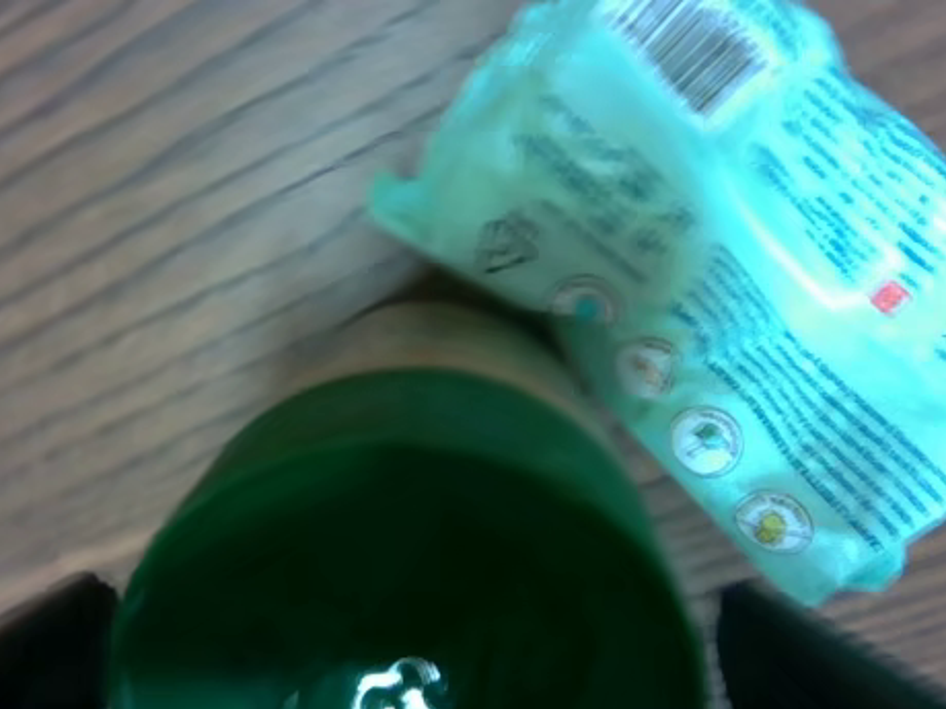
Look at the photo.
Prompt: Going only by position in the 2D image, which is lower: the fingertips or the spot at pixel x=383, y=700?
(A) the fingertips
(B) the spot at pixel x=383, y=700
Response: B

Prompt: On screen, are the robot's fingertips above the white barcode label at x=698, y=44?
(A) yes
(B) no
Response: B

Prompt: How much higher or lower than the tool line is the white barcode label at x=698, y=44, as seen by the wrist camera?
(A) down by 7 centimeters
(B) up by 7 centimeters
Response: B

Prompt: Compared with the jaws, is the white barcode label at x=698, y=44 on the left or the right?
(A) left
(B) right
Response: B

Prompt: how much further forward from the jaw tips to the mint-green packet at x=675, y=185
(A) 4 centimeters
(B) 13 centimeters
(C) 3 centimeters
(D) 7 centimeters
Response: A

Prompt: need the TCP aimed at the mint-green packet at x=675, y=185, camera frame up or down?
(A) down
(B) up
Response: B

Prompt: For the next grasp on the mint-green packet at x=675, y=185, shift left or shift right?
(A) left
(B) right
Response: B

